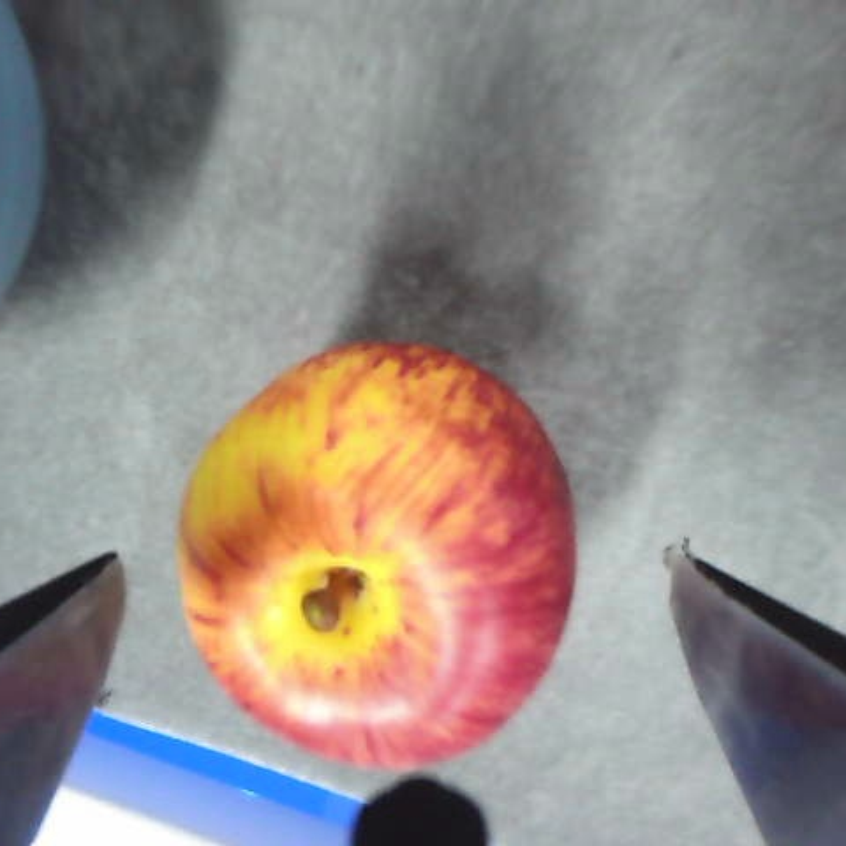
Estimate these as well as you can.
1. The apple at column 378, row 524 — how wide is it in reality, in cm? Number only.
6.6
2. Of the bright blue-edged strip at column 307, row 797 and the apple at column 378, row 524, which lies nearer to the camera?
apple
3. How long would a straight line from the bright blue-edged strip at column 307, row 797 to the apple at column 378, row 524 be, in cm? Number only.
13.3
